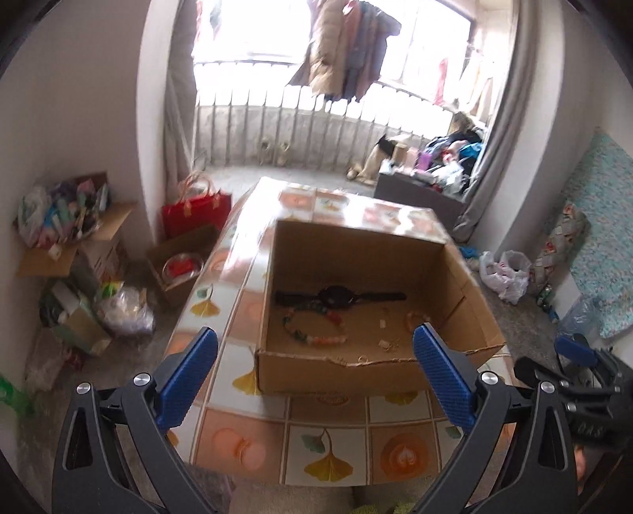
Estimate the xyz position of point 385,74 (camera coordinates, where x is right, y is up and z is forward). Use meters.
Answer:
(0.673, 1.741, 1.698)

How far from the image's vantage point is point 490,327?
0.850ft

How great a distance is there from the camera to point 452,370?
72mm

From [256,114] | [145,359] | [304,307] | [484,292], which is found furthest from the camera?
[256,114]

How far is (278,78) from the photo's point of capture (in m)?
1.579

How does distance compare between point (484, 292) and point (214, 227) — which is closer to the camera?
point (214, 227)

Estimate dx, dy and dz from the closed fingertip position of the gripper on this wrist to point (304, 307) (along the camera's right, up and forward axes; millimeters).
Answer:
(-14, -36, 238)

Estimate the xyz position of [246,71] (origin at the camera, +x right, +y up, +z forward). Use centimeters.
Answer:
(-55.4, 156.4, 149.3)

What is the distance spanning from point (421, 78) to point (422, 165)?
3.988 feet

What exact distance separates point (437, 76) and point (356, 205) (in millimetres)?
1608

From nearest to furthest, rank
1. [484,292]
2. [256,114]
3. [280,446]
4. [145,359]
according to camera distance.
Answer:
[280,446] → [145,359] → [484,292] → [256,114]

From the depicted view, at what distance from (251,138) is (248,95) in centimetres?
40.2

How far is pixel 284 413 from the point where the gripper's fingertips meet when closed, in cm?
17.5

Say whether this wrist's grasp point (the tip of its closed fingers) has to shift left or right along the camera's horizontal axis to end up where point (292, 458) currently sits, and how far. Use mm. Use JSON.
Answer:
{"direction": "left", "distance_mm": 22}

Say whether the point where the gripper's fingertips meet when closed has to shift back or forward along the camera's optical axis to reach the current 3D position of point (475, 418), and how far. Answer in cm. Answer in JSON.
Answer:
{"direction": "back", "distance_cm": 8.2}

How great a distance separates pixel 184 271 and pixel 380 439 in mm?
961

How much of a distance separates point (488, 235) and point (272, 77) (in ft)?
6.722

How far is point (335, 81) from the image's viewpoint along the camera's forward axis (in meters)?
1.224

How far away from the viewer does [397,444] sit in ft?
0.708

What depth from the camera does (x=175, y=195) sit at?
1007mm

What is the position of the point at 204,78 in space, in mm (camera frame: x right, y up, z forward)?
(-911, 1528, 1457)

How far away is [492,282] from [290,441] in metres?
1.469

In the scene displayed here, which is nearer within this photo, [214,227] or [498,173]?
[214,227]

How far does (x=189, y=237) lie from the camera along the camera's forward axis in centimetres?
100.0

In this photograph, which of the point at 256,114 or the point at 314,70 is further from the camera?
the point at 256,114

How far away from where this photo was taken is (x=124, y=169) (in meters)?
0.659

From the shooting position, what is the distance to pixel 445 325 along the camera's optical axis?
35.9 cm
